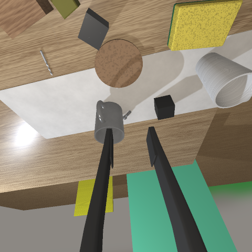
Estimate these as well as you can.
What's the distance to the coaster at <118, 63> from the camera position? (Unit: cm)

The coaster at <118, 63> sits about 28.0 cm away.

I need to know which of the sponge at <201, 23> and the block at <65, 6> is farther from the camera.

The sponge lies farther out.

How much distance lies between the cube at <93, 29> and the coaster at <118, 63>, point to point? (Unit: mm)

roughly 84 mm

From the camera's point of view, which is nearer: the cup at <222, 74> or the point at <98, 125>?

The cup at <222, 74>, I think.

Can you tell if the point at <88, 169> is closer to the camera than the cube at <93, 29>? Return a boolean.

False

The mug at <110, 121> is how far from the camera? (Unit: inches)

The camera is 12.4 in from the mug at <110, 121>.

